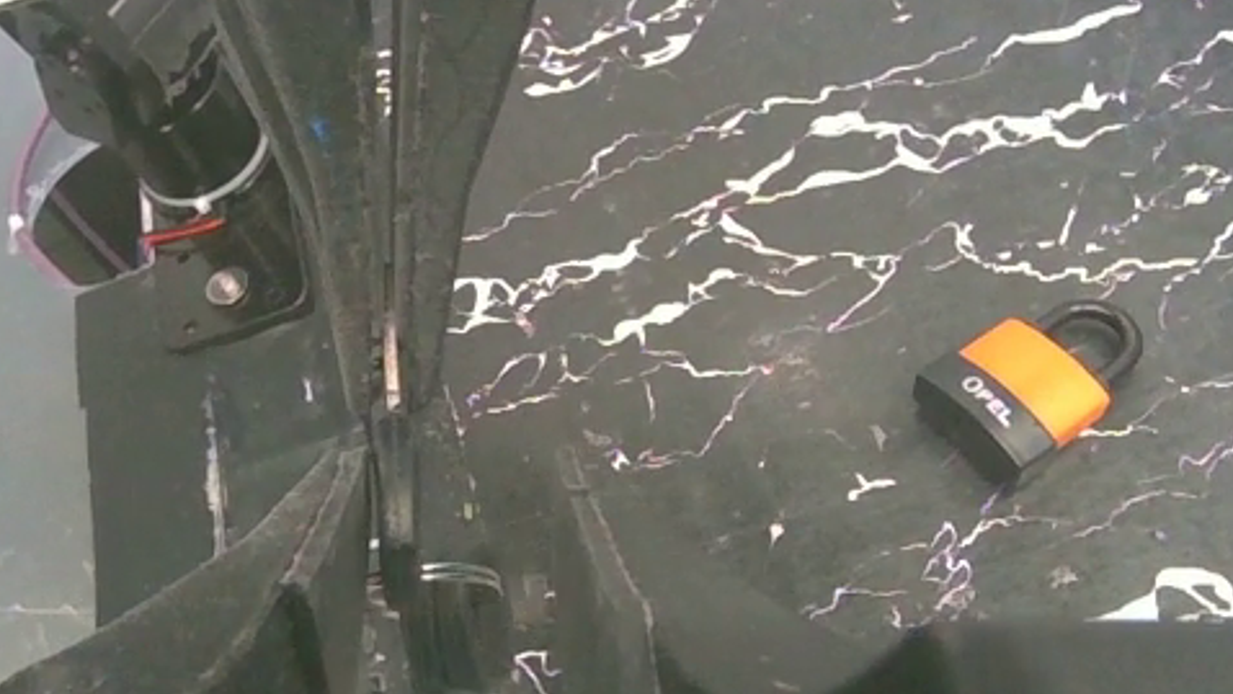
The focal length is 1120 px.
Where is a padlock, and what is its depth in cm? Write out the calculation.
Location: (1009, 396)
Edges: (996, 327), (1080, 432)
Size in pixels = sqrt((1080 - 996)**2 + (432 - 327)**2) = 134 px
Actual size ~ 4.2 cm
Distance from the camera = focal length * actual size / size in pixels = 1120 * 4.2 / 134 = 35.1 cm
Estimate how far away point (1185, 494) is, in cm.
34.8
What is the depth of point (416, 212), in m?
0.155
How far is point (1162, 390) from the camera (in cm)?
36.6
